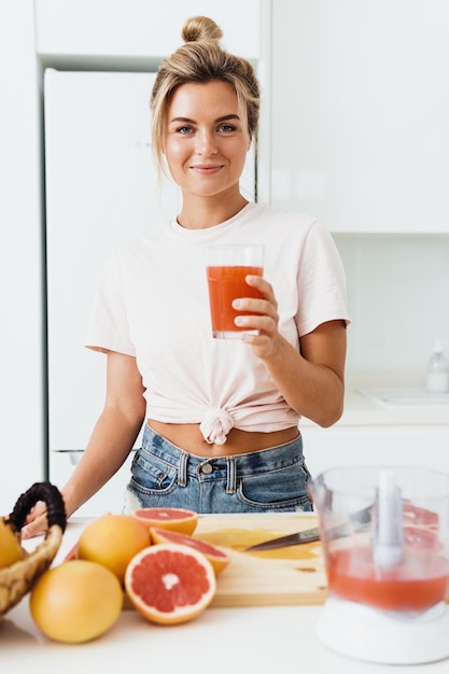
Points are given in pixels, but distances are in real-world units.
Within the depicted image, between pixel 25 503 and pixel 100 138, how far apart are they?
1658 millimetres

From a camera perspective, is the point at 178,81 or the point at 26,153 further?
the point at 26,153

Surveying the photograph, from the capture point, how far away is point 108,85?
2453mm

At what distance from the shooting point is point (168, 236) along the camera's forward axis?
1.64 metres

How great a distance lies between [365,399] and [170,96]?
1.53 m

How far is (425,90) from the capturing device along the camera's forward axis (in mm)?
2686

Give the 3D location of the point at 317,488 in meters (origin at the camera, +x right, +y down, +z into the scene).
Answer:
(0.09, 0.15, 0.83)

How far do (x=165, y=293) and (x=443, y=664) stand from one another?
0.94 m

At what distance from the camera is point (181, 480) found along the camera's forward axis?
1.46 meters

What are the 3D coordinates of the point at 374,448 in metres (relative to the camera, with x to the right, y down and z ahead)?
(0.46, 0.34, 2.52)

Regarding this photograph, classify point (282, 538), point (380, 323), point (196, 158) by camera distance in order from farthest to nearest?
1. point (380, 323)
2. point (196, 158)
3. point (282, 538)

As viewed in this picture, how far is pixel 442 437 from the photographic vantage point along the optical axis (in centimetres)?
254

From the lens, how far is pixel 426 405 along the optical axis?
2.60 m

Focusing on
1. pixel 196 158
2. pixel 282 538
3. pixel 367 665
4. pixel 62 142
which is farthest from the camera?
pixel 62 142

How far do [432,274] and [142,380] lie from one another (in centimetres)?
180

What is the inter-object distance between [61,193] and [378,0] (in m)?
1.19

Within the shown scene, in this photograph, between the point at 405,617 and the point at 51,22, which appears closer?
the point at 405,617

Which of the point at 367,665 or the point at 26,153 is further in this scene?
the point at 26,153

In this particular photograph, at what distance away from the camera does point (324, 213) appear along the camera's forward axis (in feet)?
8.79

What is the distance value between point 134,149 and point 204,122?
1.01 meters

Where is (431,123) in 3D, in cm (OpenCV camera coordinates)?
(67, -70, 269)

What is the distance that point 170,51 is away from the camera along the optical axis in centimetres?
251

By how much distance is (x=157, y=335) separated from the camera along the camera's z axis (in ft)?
5.10
